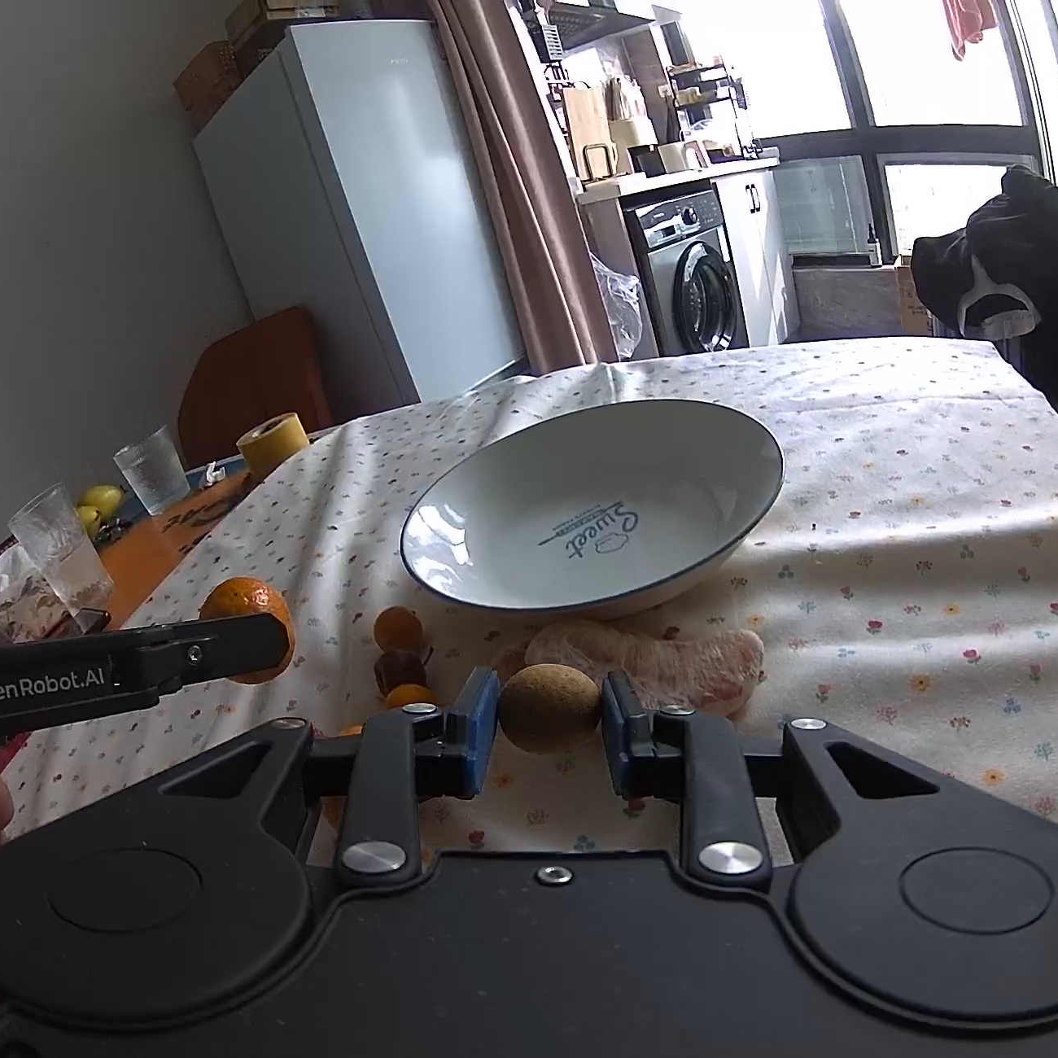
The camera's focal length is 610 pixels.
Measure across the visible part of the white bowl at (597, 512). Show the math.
True size ≈ 19.2 cm
Edge pixels: (401, 552), (782, 476)
Size in pixels = √((782 - 401)² + (552 - 476)²) = 389 px
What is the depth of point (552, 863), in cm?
5.7
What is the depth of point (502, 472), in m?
0.386
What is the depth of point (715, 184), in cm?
184.8
